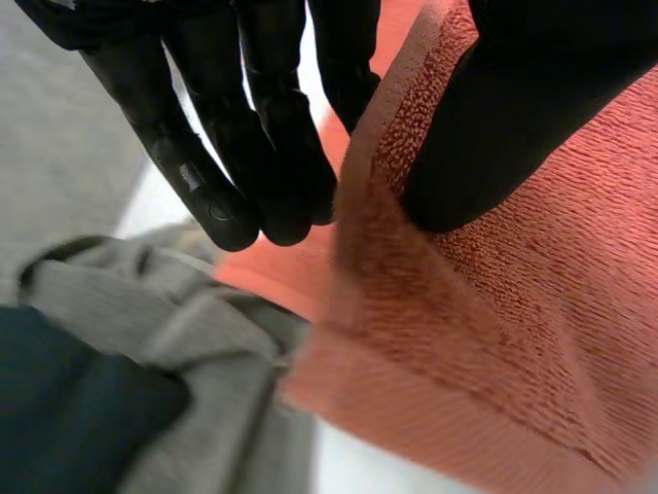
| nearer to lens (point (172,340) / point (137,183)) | Point (172,340). |
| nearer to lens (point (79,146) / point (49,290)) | Point (49,290). |
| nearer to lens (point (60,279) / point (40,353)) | Point (40,353). |
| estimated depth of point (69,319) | 0.264 meters. |
